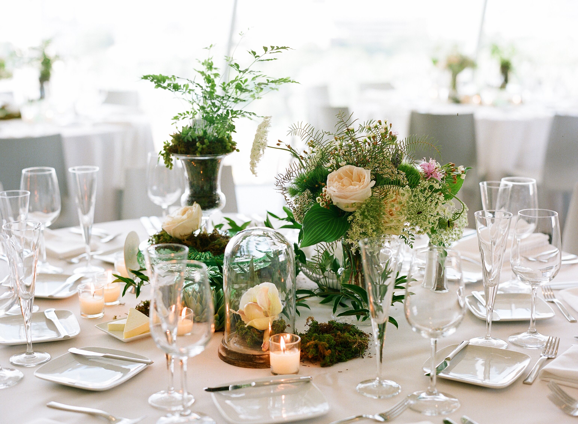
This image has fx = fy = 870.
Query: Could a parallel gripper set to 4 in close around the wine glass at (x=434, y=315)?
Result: Yes
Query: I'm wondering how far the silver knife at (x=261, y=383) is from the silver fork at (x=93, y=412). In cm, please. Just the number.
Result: 22.0
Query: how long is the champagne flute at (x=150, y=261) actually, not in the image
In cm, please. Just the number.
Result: 21.9
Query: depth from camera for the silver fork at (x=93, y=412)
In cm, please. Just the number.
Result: 111.3
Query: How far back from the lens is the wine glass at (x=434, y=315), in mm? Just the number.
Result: 1107
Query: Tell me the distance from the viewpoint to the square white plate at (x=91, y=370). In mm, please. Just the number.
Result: 1221
